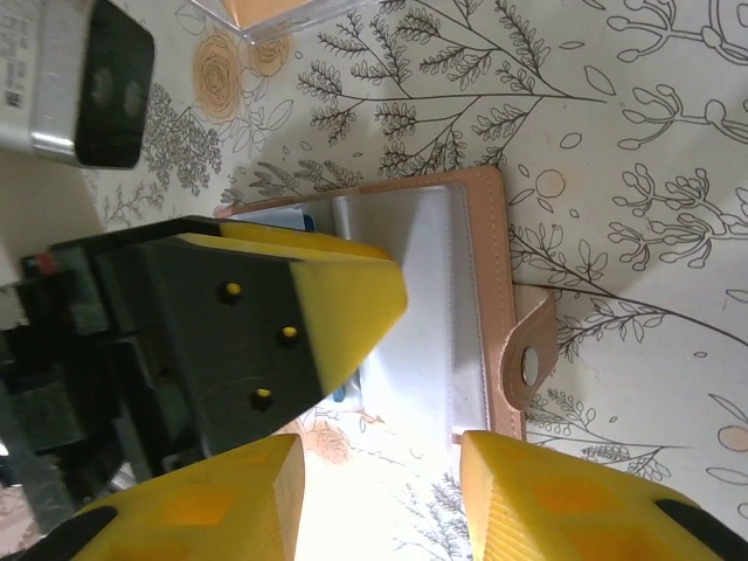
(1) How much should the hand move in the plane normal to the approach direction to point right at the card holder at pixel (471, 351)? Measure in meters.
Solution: right by 0.034 m and down by 0.022 m
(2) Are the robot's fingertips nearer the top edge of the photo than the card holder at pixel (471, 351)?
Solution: no
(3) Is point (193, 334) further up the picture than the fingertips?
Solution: yes
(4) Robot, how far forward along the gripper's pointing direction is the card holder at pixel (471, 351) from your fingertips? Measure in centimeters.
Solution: approximately 7.1 cm
